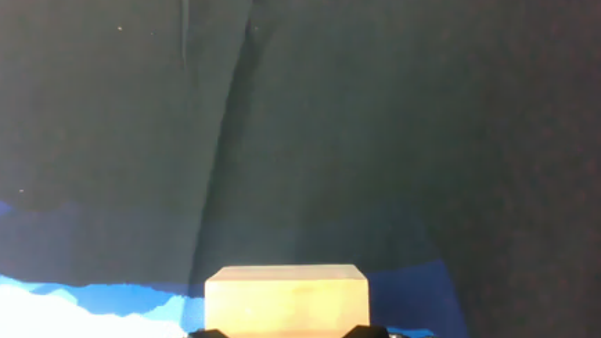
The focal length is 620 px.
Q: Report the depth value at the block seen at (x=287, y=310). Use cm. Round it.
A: 16
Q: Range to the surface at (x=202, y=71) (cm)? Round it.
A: 33
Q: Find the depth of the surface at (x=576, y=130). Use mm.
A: 333
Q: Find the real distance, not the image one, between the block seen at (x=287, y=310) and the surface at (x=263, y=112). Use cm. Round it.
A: 18
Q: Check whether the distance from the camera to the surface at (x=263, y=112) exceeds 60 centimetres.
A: No
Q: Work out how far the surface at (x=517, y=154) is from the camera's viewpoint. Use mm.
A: 332
